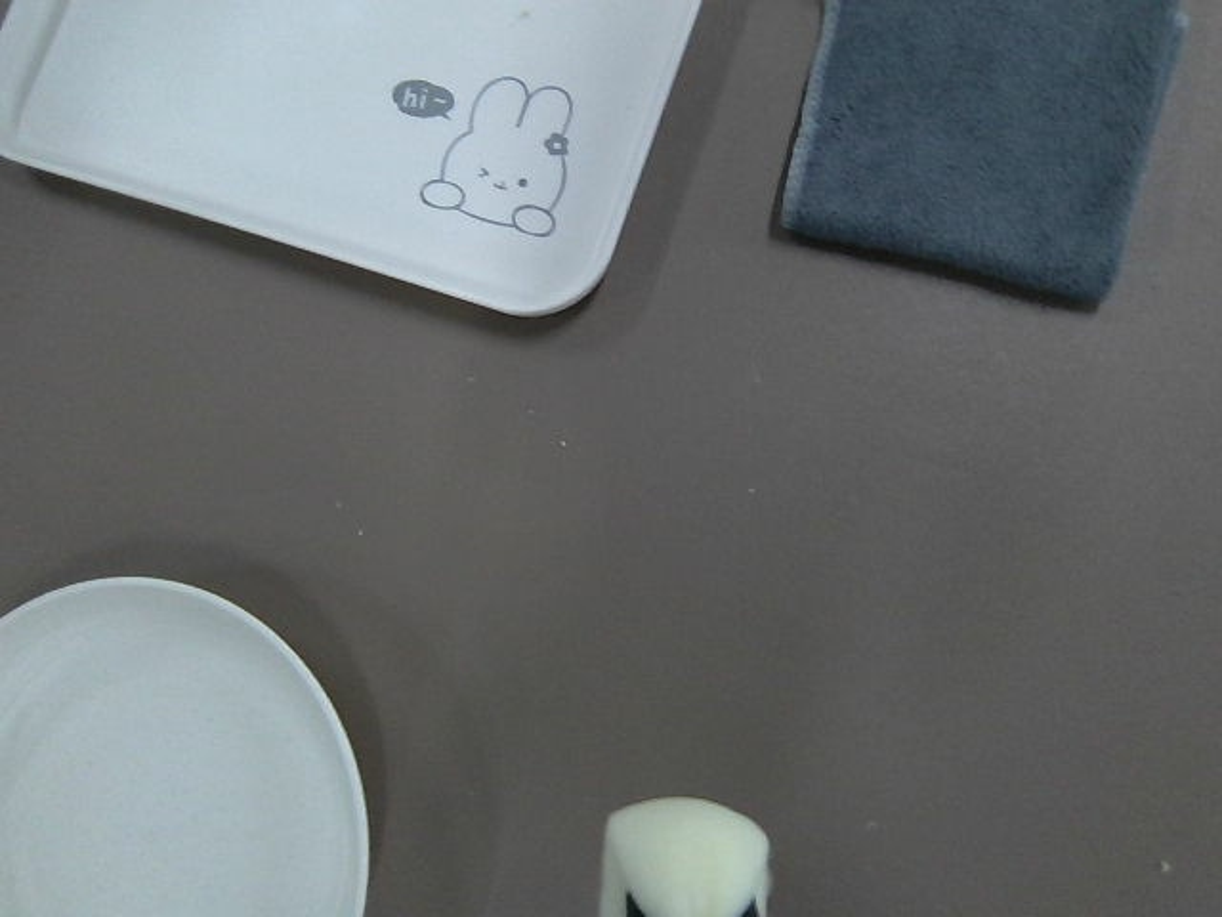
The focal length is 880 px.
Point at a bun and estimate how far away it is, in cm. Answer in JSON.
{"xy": [688, 862], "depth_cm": 15.8}
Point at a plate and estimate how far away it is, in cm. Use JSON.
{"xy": [155, 746], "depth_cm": 34.8}
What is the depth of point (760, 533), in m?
0.327
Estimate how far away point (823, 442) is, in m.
0.328
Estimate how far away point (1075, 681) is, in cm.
30.3
